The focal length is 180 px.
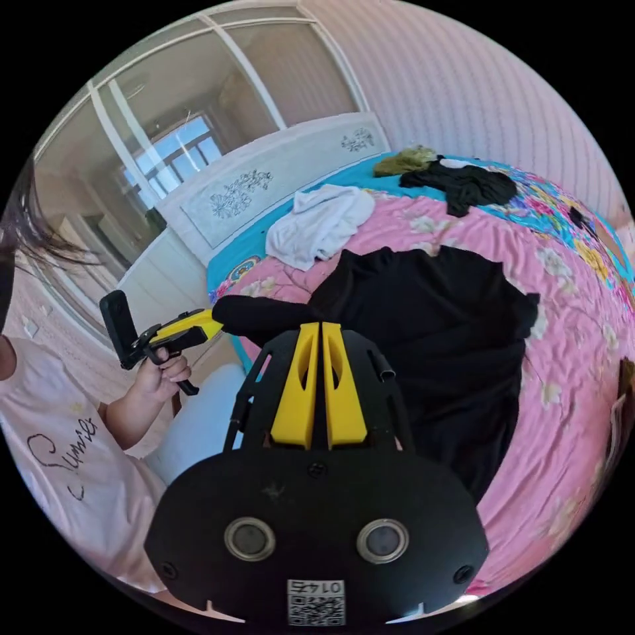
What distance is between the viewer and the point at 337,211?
474 millimetres

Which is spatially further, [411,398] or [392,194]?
[392,194]

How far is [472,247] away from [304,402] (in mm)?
521

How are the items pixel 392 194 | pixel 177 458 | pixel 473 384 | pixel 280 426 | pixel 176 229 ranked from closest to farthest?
pixel 280 426, pixel 473 384, pixel 177 458, pixel 392 194, pixel 176 229

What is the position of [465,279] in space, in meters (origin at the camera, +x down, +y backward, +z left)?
(-0.090, -0.304, -0.303)

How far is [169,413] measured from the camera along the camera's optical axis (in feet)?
3.431

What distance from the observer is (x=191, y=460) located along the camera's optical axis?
243 mm

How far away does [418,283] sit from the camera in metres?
0.341

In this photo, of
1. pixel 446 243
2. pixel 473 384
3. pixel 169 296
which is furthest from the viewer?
pixel 169 296

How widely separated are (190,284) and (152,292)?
0.278 m

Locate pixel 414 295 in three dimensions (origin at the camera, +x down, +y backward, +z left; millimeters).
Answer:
(-53, -323, -183)

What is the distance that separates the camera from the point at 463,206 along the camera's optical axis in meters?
0.421

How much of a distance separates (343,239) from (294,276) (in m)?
0.182

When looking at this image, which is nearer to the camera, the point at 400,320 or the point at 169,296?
the point at 400,320

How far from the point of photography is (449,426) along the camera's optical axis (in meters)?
0.180

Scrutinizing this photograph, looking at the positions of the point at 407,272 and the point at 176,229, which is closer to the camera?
the point at 407,272

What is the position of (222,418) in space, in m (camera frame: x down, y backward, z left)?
(0.205, -0.339, 0.207)

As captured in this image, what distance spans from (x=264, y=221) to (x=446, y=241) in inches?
36.26

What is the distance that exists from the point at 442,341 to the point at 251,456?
290 millimetres

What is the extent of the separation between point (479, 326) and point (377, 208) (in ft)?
1.767

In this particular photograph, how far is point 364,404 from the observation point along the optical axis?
68mm

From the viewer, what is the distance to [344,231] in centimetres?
49.9

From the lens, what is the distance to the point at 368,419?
0.062 metres
